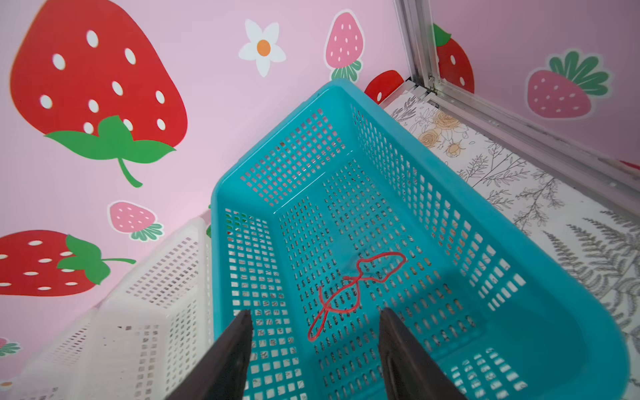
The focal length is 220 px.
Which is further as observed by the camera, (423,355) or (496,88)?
(496,88)

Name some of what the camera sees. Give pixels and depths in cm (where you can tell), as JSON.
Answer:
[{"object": "turquoise perforated plastic basket", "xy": [571, 332], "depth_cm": 11.5}, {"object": "loose red cable", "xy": [363, 275]}]

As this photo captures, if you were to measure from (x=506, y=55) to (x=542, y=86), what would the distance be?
0.171 ft

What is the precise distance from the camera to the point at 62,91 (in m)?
0.26

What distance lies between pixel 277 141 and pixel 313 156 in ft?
0.20

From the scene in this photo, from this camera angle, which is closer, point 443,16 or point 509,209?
point 509,209

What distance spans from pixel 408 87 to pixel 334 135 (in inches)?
6.84

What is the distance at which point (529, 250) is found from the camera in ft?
0.43

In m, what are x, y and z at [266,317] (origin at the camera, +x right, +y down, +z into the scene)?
(-0.060, 0.137, 0.266)

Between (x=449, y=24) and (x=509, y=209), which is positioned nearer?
(x=509, y=209)

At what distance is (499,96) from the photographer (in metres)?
0.32

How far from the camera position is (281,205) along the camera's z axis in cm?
40.4

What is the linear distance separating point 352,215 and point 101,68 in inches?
13.81

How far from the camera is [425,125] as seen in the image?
334 millimetres

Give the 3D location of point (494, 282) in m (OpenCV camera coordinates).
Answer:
(0.135, 0.063, 0.170)

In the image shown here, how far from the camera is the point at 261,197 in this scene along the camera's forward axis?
387mm

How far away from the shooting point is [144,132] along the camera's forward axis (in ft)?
1.04

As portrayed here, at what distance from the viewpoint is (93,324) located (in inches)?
14.51
